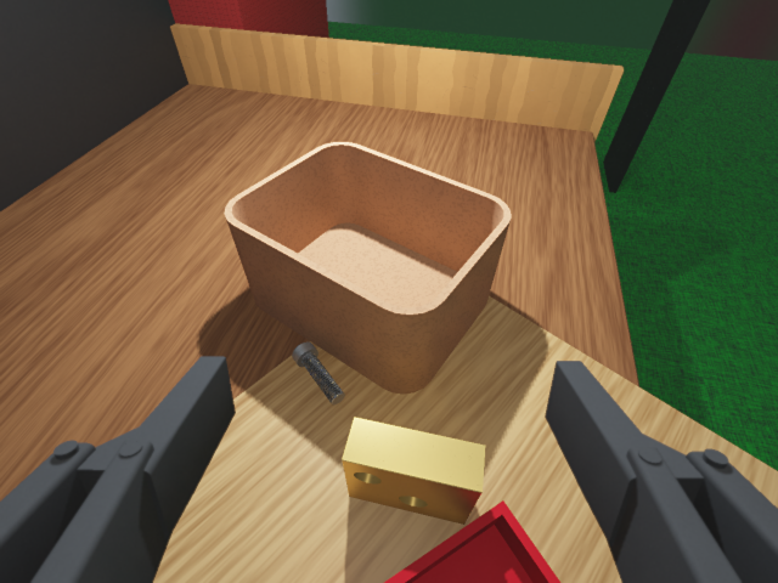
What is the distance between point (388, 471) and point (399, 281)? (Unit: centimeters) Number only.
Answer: 26
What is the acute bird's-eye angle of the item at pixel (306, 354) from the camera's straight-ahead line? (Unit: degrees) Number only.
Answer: 38
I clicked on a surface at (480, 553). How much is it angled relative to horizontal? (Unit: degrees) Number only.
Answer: 0
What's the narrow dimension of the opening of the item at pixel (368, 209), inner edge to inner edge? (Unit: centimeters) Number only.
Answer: 18
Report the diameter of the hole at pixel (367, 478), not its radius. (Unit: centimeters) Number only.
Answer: 2
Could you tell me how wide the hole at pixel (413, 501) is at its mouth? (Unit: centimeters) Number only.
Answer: 2
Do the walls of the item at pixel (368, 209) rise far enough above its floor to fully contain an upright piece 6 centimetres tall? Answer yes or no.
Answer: yes
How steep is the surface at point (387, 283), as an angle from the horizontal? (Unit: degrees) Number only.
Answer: 0
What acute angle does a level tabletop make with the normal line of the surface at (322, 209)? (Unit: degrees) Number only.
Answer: 0
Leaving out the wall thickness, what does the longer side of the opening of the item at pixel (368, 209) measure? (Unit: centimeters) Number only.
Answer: 23
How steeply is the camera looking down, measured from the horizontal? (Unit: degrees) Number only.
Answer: 47
